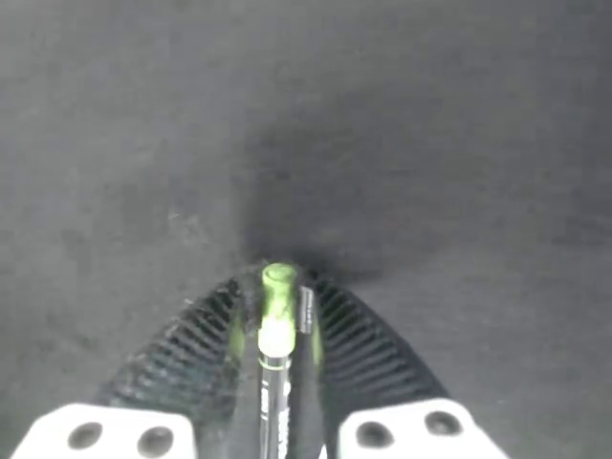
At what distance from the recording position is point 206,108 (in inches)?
4.01

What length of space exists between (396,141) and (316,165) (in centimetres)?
2.0

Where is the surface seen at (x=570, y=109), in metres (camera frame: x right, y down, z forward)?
(0.061, -0.026, 0.098)

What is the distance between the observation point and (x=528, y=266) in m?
0.12

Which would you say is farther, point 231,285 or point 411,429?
point 231,285

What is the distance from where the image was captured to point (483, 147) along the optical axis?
103 millimetres

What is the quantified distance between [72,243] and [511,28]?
0.397ft

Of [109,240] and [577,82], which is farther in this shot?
[109,240]

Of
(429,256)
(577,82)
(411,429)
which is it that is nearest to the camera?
(411,429)

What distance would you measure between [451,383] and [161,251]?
0.329 ft

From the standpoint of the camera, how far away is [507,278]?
121mm

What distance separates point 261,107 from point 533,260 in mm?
83

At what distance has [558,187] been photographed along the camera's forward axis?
0.11 metres

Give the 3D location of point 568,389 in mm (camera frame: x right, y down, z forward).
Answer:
(86, 53, 139)

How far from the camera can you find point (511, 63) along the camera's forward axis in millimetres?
94

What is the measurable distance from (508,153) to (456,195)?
0.01 m

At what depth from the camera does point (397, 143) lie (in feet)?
0.34

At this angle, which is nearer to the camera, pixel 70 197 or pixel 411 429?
pixel 411 429

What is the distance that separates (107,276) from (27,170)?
3.6 cm

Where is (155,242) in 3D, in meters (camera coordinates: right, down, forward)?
(-0.040, 0.005, 0.120)

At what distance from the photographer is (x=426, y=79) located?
0.10 meters

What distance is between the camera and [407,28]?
3.60 inches

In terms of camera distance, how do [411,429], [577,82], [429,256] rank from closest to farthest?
[411,429] < [577,82] < [429,256]
